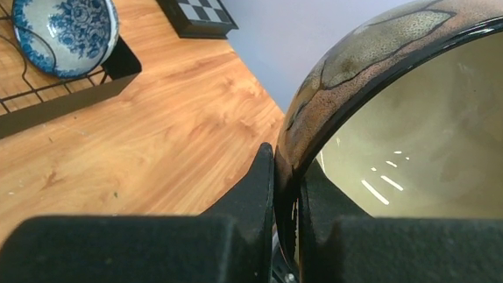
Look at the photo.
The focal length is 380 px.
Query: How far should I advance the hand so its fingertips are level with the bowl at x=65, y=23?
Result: 26.9 centimetres in the pointing direction.
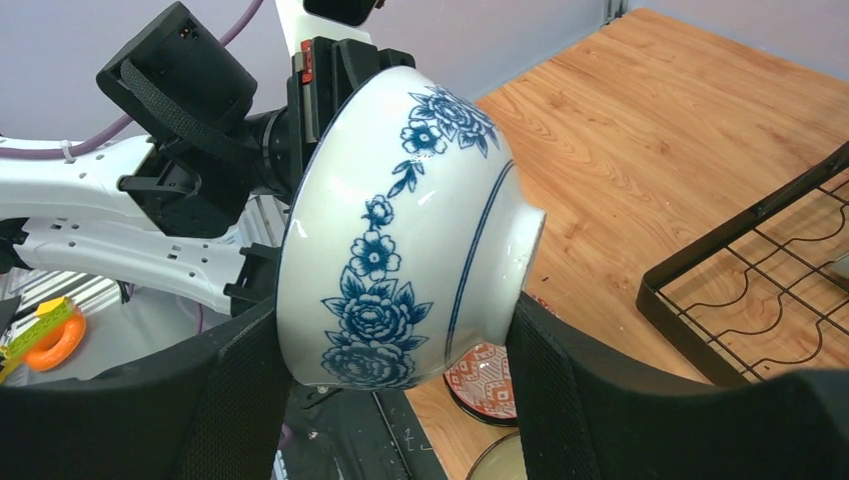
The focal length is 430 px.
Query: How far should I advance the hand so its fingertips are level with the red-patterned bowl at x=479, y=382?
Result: 8.3 centimetres in the pointing direction.
